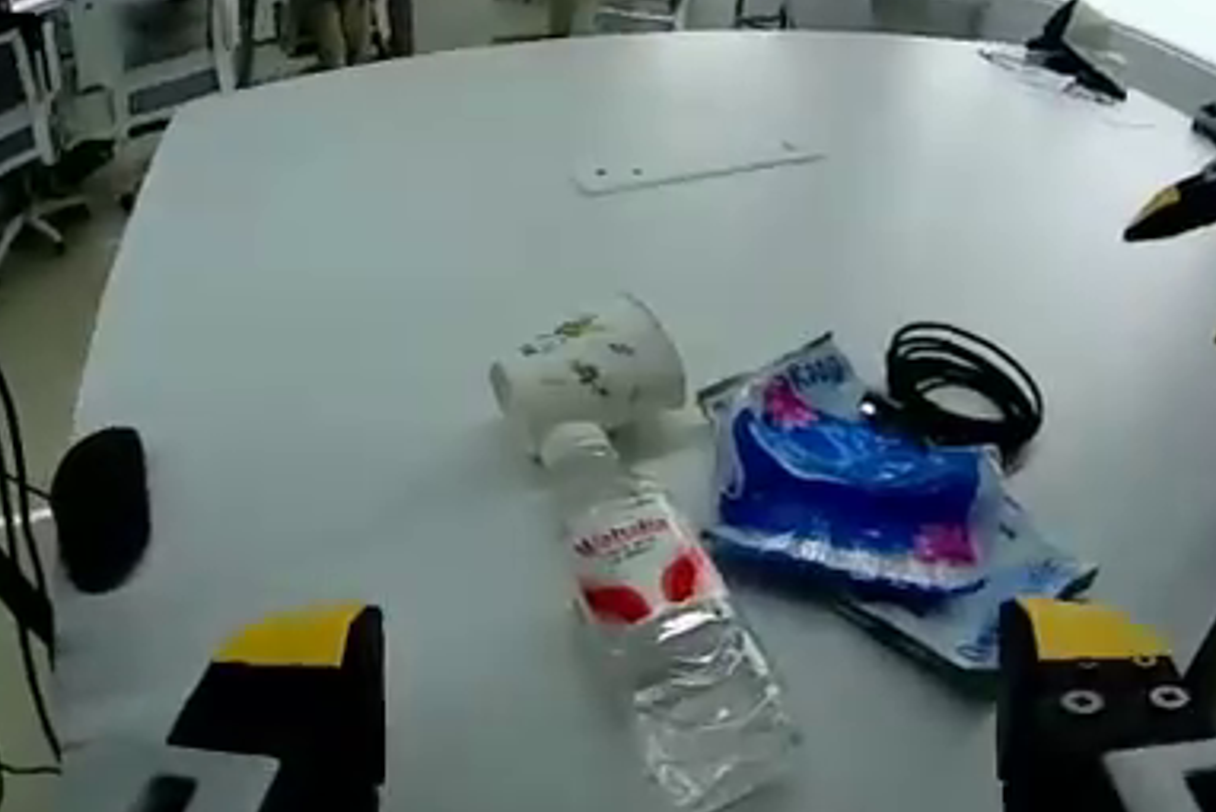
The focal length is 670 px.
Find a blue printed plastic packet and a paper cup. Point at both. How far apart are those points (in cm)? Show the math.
Blue printed plastic packet: pixel (832, 495), depth ~ 29.7 cm
Paper cup: pixel (603, 367), depth ~ 32.0 cm
Gap across the image ~ 12.1 cm
Depth gap = 32.0 - 29.7 = 2.3 cm
Distance = sqrt(gap across the image**2 + depth gap**2) = sqrt(12.1**2 + 2.3**2) = 12.3 cm
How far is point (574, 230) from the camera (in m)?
0.54
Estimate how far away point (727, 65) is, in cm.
102.3
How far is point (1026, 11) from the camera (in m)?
2.39
